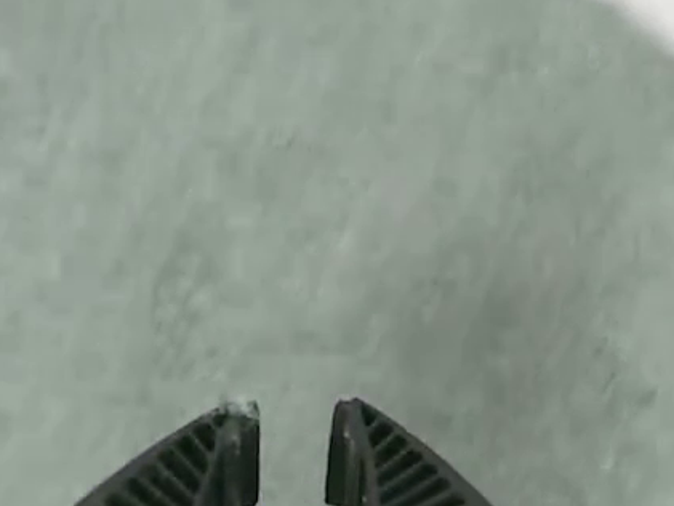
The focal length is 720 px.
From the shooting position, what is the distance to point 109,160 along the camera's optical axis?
0.885 ft

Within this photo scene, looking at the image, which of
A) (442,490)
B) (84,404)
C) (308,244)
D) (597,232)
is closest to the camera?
(442,490)

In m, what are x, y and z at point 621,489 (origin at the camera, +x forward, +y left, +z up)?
(0.305, -0.121, -0.100)

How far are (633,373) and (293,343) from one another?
0.154m

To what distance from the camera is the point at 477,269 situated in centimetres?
30.6

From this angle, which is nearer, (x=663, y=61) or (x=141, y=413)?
(x=141, y=413)

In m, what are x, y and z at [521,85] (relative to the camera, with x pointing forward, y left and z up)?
(0.330, -0.082, 0.074)

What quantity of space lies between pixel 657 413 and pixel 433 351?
0.357ft

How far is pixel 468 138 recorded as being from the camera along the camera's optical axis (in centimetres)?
31.7

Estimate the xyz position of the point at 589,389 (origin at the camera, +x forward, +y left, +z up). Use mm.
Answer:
(310, -109, -59)

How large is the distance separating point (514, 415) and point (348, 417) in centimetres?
18.2

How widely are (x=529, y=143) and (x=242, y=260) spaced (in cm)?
14.0

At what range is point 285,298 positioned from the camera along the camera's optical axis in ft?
0.913

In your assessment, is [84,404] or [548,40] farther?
[548,40]

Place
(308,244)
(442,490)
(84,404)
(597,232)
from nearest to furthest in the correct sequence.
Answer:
(442,490), (84,404), (308,244), (597,232)

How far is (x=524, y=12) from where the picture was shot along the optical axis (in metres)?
0.338

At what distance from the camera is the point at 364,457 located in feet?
0.397

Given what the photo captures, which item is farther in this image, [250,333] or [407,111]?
[407,111]

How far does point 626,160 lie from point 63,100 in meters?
0.244

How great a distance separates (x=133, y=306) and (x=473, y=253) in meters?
0.141

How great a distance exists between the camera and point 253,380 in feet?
0.879

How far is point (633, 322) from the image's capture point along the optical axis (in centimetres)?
32.3

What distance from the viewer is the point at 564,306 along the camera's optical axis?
0.314 meters
